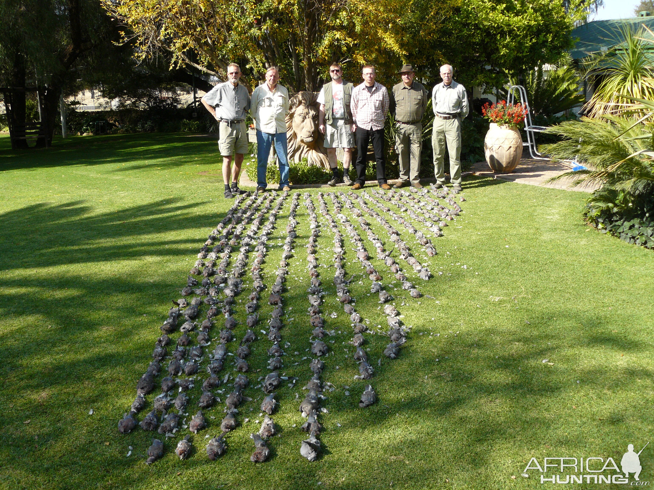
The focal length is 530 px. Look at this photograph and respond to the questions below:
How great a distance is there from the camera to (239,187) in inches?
404

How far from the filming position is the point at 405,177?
957 centimetres

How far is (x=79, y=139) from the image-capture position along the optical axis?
27875mm

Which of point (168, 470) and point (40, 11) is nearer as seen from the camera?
point (168, 470)

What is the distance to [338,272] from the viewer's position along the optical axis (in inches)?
202

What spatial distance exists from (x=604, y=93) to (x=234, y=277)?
8.43 meters

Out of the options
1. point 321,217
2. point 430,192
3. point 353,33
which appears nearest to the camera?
point 321,217

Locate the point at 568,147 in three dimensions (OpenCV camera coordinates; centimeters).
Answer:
(278, -113, 611)

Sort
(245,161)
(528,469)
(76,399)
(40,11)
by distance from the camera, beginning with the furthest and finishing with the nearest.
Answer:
(40,11) → (245,161) → (76,399) → (528,469)

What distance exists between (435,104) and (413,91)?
42 centimetres

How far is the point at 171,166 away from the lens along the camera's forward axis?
14.5 meters

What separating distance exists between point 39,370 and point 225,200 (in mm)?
5594

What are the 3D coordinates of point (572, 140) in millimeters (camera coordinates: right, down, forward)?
(2875, -1230, 6203)

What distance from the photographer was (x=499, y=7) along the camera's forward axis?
42.7 feet

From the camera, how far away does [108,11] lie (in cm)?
1477

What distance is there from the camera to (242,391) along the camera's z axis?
128 inches

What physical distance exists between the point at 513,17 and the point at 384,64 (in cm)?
379

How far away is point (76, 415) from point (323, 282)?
2.48m

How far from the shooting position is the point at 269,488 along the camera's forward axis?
2486 mm

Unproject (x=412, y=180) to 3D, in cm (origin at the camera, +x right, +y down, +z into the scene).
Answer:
(152, -115, 942)

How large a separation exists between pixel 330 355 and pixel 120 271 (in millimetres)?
3011

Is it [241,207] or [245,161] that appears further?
[245,161]

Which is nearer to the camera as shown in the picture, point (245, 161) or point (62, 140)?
point (245, 161)
